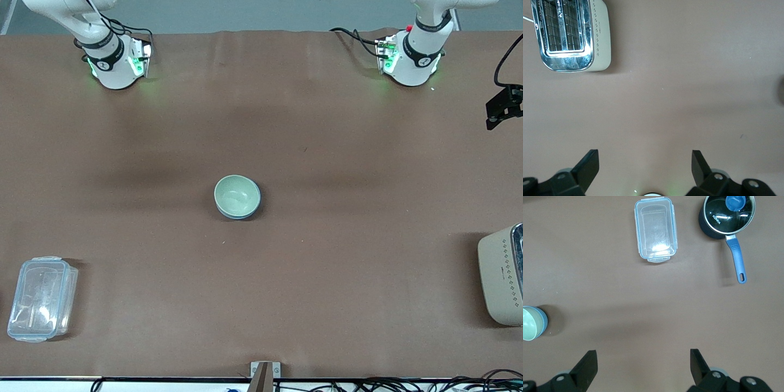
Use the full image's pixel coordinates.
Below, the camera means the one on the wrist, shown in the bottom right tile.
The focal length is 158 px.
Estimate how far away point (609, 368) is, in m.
0.669
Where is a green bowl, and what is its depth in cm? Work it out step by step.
Location: (529, 323)
Opposite edges: (535, 307), (535, 338)
Size in the image = 338 - 307 = 31 px
Physical size ≈ 11.8 cm
Depth = focal length · physical size / size in the image = 158 · 11.8 / 31 = 60.1 cm
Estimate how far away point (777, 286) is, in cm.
62.3
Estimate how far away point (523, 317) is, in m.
0.587
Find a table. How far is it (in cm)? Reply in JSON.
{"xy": [644, 361], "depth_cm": 66.4}
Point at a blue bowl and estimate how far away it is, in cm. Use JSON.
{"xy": [543, 320], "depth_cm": 61.8}
